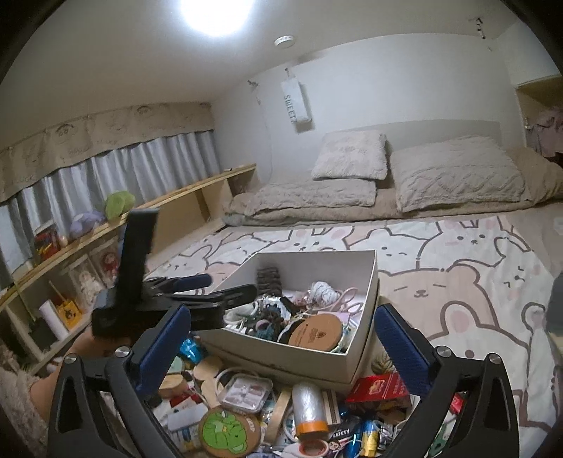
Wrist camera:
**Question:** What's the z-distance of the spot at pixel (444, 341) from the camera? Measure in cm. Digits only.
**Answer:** 27.4

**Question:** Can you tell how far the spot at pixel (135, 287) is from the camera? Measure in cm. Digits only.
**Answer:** 14.3

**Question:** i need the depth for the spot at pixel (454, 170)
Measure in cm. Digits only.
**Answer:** 67.9

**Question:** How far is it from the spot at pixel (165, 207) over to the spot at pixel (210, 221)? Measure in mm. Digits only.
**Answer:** 351

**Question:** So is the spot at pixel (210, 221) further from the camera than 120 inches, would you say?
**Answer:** nope

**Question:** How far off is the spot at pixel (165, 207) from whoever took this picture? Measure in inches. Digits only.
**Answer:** 45.9

